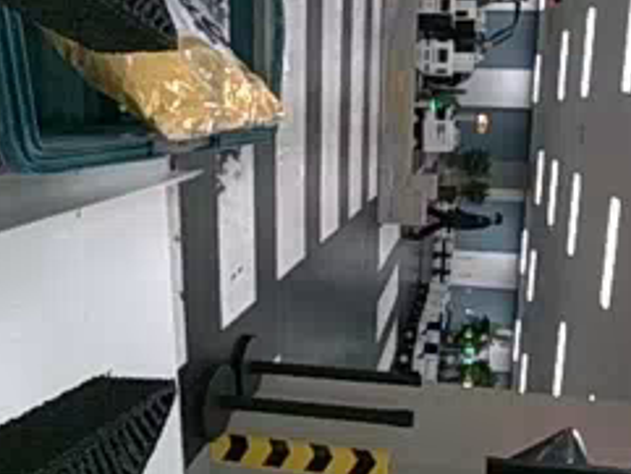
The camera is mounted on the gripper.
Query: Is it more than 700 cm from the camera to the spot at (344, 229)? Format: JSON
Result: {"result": false}
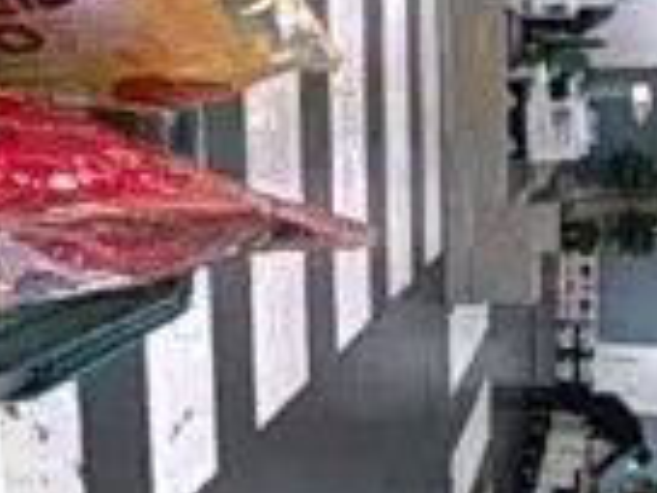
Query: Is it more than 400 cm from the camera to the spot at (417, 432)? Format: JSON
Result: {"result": true}
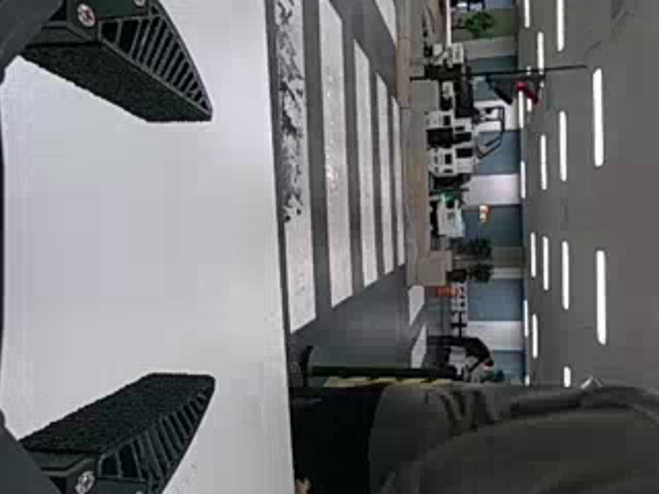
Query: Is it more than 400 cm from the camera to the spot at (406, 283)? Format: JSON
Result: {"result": true}
